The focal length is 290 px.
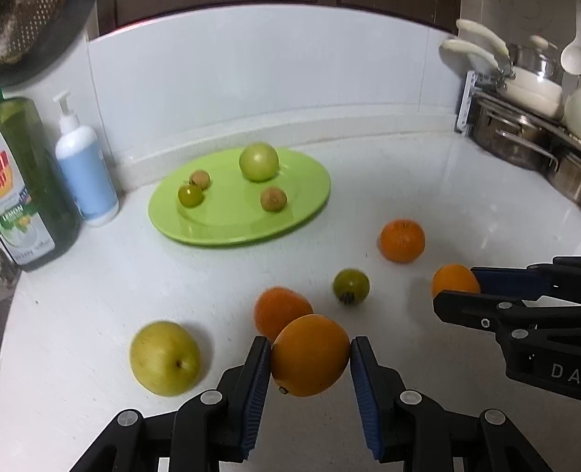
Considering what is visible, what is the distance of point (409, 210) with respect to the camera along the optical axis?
317 mm

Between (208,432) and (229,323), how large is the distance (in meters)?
0.151

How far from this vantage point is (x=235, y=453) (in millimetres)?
56

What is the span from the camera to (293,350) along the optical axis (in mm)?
102

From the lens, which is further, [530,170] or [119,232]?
[530,170]

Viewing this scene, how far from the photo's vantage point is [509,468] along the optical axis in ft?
0.108

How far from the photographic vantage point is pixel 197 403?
0.224 ft

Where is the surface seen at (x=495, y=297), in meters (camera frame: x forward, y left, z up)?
(0.111, -0.099, -0.027)

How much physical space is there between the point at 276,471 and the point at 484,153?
0.651 meters

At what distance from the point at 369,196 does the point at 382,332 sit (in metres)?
0.191

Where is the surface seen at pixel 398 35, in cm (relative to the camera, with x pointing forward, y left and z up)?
(41.0, -18.8, 38.4)

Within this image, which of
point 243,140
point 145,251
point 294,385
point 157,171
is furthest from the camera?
point 243,140

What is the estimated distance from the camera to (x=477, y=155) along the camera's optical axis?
0.483 meters

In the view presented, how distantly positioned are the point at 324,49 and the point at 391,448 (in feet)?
1.627

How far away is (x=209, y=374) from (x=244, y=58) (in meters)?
0.404

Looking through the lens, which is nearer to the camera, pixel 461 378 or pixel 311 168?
pixel 461 378

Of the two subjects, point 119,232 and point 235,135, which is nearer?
point 119,232

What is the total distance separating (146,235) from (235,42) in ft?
0.960

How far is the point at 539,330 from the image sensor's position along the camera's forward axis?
0.072 meters

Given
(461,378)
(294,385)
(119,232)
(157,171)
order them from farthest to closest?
1. (157,171)
2. (119,232)
3. (461,378)
4. (294,385)

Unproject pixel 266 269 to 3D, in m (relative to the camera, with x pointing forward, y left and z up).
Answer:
(0.250, 0.021, -0.029)

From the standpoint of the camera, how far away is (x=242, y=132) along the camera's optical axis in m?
0.421

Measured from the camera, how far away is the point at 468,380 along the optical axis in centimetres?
15.5
